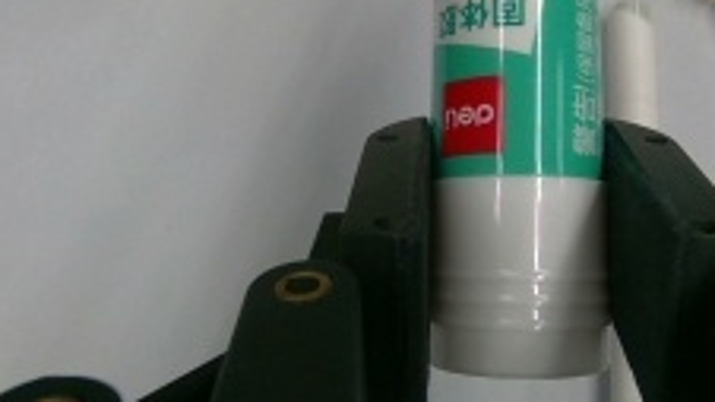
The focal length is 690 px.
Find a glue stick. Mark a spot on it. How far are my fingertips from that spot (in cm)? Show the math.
Where the fingertips would meet: pixel (514, 178), depth: about 11.4 cm
Glue stick: pixel (517, 289), depth: about 7.9 cm
Ahead = object depth - fingertip depth = 7.9 - 11.4 = -3.5 cm
Right of the fingertips: about -0.2 cm
Down from the fingertips: about 1.1 cm
Total distance = sqrt(ahead^2 + right^2 + down^2) = sqrt((-3.5)^2 + (-0.2)^2 + 1.1^2) = 3.7 cm
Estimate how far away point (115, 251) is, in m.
0.196
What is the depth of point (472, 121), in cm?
8.3
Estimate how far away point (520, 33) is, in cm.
8.3
